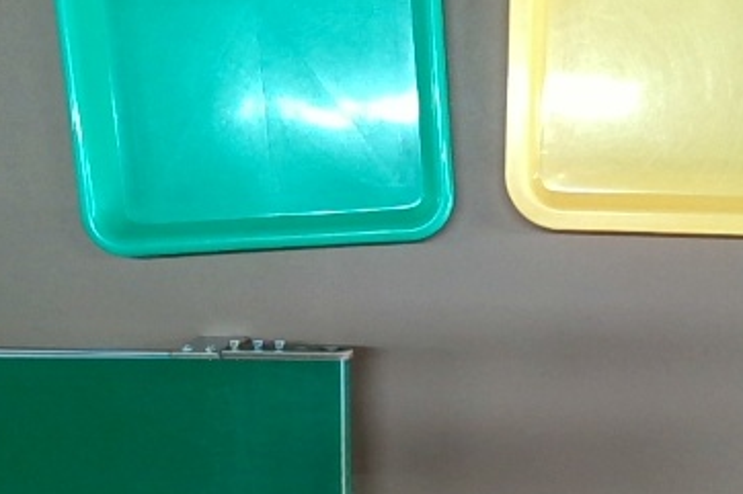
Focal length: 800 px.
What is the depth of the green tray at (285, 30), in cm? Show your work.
Actual span ~ 25.0 cm
Endpoints: (63, 43), (442, 22)
Span in pixels = sqrt((442 - 63)**2 + (43 - 22)**2) = 380 px
Depth = focal length * actual span / span in pixels = 800 * 25.0 / 380 = 52.6 cm
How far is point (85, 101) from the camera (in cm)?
52.9
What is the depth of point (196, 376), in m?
0.504
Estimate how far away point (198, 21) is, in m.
0.537
